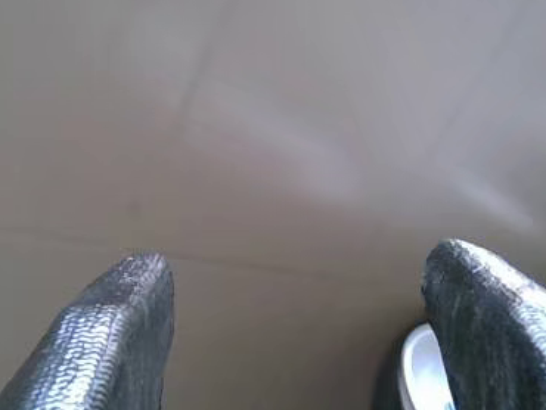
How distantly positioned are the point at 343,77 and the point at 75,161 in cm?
15.0

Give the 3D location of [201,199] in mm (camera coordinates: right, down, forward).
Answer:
(-40, -2, 333)

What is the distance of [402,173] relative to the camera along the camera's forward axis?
399mm

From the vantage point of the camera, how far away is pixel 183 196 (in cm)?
32.7

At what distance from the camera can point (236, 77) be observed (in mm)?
302

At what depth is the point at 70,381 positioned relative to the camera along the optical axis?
2.42 inches

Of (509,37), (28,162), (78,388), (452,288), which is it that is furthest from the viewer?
(509,37)

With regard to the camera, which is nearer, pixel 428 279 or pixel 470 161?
pixel 428 279

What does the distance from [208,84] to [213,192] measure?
0.065 metres

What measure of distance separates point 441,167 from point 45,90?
267 millimetres

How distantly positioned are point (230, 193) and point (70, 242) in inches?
3.64

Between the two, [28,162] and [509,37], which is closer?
[28,162]

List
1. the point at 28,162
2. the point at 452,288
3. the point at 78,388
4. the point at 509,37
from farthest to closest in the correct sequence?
the point at 509,37
the point at 28,162
the point at 452,288
the point at 78,388

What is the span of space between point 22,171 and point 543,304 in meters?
0.254

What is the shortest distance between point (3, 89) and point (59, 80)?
0.078 ft

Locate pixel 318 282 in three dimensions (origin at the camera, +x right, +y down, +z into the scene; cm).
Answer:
(3.1, 5.5, 42.0)

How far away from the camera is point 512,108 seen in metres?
0.416

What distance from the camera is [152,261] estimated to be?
0.311 feet

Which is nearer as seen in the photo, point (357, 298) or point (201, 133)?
point (201, 133)

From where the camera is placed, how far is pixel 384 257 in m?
0.440

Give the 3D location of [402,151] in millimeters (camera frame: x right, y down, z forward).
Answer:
(82, -34, 387)

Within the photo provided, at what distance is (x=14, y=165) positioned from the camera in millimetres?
273

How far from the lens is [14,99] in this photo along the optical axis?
0.256 m
